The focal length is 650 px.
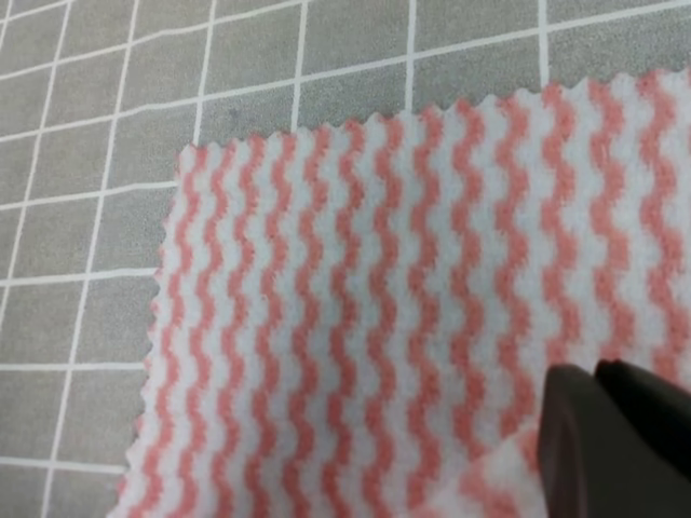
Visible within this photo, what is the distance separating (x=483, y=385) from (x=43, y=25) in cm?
30.1

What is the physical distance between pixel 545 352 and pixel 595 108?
82 millimetres

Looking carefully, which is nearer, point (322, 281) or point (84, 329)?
point (322, 281)

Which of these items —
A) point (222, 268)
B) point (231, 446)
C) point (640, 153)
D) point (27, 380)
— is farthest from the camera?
point (27, 380)

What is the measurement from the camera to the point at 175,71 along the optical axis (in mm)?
300

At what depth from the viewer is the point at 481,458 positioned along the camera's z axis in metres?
0.20

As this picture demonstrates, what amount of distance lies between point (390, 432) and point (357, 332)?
0.115 feet

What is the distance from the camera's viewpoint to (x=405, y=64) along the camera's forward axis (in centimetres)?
25.0

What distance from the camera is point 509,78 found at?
0.23 m

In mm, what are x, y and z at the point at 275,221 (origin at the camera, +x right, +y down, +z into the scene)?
(-22, -22, 250)

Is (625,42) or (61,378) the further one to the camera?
(61,378)

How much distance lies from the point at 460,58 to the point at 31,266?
207 millimetres

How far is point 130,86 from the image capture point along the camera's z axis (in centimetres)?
31.0

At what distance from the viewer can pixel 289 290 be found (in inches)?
9.41

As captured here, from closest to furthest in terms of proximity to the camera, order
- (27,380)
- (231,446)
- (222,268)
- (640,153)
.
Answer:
(640,153) → (231,446) → (222,268) → (27,380)

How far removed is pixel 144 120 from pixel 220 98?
0.04 metres

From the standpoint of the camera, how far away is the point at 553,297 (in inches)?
7.96

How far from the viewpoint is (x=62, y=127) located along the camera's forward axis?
32.2cm

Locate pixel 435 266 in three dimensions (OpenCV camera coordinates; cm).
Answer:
(3.4, -0.4, 22.0)

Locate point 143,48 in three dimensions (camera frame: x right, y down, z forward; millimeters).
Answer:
(-90, -109, 314)

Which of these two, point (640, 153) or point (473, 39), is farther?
point (473, 39)

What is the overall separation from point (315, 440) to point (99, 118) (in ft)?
0.63

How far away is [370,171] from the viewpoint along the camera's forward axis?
0.24m
